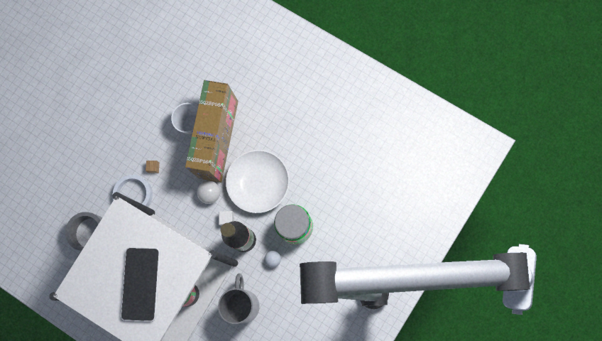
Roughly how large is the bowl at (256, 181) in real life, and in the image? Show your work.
Physical span ≈ 15.5 cm
Edge pixels: (226, 181), (289, 181)
Span in pixels = 289 - 226 = 63 px
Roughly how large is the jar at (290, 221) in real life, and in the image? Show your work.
Physical span ≈ 9.3 cm
Edge pixels: (279, 210), (307, 238)
Span in pixels = √((307 - 279)² + (238 - 210)²) = 40 px
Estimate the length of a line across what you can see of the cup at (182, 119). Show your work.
Physical span ≈ 7.4 cm
Edge pixels: (180, 131), (186, 103)
Span in pixels = √((186 - 180)² + (131 - 103)²) = 29 px
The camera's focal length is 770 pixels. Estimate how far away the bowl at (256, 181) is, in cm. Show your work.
Depth = focal length × physical span / span in pixels = 770 × 15.5 / 63 = 189.4 cm
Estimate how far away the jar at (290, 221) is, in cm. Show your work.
Depth = focal length × physical span / span in pixels = 770 × 9.3 / 40 = 179.0 cm
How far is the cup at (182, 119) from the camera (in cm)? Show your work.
Depth = focal length × physical span / span in pixels = 770 × 7.4 / 29 = 196.5 cm
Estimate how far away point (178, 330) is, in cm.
185.0
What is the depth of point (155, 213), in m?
1.92
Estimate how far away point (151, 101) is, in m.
1.98
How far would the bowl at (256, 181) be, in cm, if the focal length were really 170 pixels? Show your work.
Depth = focal length × physical span / span in pixels = 170 × 15.5 / 63 = 41.8 cm
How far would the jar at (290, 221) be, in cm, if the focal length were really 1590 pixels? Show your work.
Depth = focal length × physical span / span in pixels = 1590 × 9.3 / 40 = 369.7 cm
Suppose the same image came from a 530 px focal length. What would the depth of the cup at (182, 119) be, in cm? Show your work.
Depth = focal length × physical span / span in pixels = 530 × 7.4 / 29 = 135.2 cm
